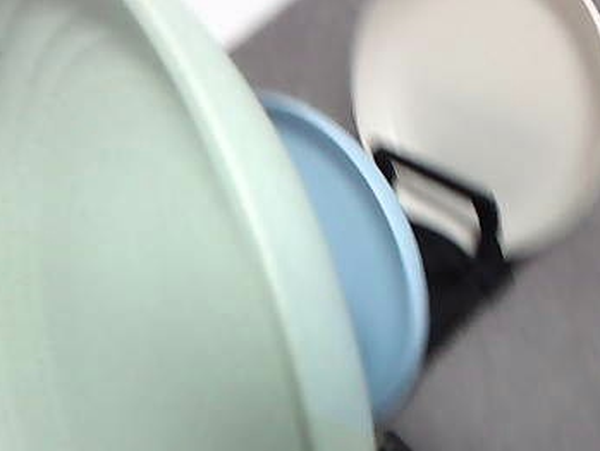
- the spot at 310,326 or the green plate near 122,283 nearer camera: The spot at 310,326
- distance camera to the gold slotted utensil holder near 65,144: No gold slotted utensil holder visible
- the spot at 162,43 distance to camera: 10.6 centimeters
